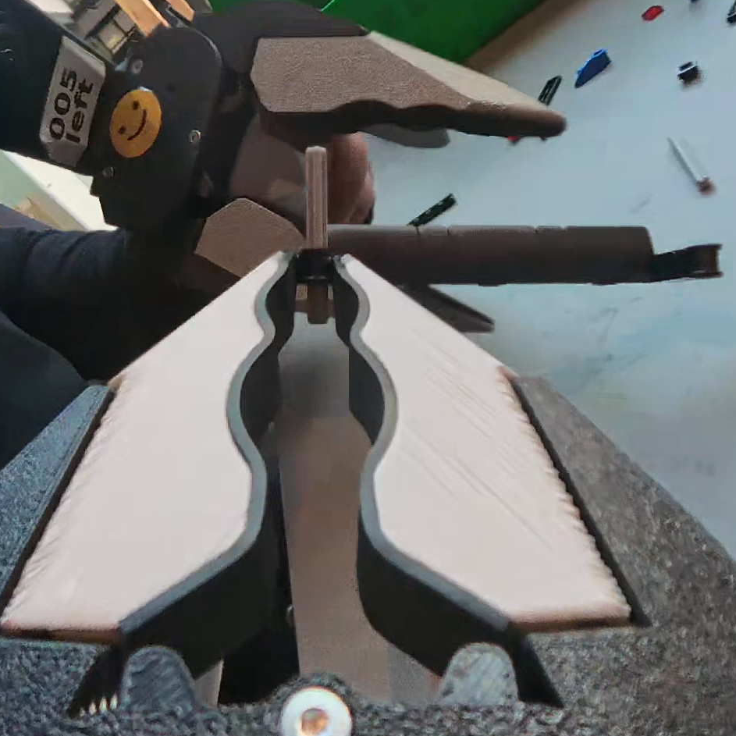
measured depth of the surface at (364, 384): 10cm
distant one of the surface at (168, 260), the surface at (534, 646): the surface at (168, 260)
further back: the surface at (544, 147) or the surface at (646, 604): the surface at (544, 147)
